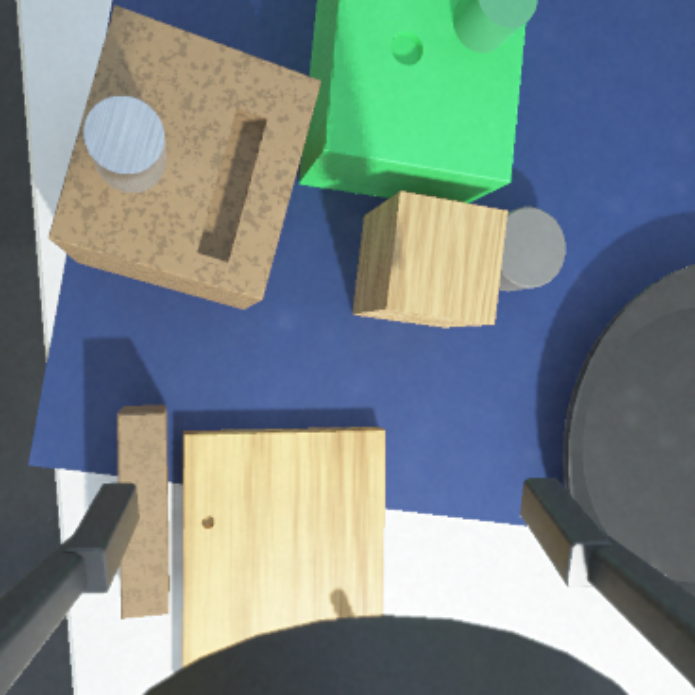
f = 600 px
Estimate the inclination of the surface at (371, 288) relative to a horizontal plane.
90 degrees
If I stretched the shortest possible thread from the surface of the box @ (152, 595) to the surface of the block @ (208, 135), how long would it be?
5 cm
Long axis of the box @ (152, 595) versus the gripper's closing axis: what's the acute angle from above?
90 degrees
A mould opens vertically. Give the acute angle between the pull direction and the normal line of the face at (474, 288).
0 degrees
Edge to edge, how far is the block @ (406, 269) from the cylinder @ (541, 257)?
1 cm
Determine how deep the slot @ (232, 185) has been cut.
1 cm
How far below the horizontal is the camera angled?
74 degrees
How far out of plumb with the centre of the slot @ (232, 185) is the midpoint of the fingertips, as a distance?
10 cm
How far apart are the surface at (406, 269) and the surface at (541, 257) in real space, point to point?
8 cm
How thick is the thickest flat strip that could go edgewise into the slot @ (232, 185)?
1 cm
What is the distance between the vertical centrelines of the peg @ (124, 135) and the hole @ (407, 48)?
11 cm
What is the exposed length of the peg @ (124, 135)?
2 cm
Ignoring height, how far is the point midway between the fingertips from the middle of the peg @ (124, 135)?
12 cm
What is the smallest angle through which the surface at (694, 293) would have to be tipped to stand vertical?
60 degrees
